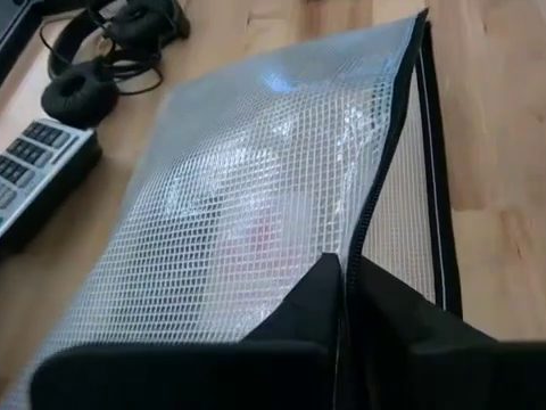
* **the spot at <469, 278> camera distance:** 19.8 cm
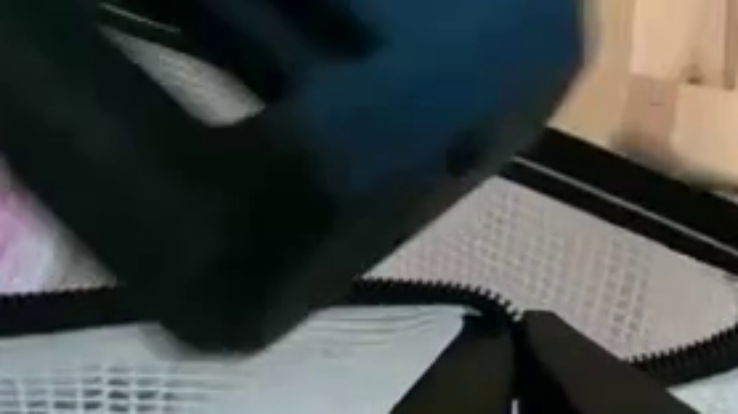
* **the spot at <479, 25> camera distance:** 7.2 cm
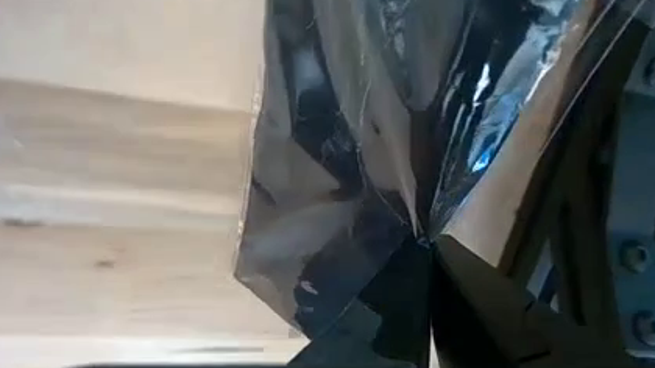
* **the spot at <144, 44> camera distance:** 14.3 cm
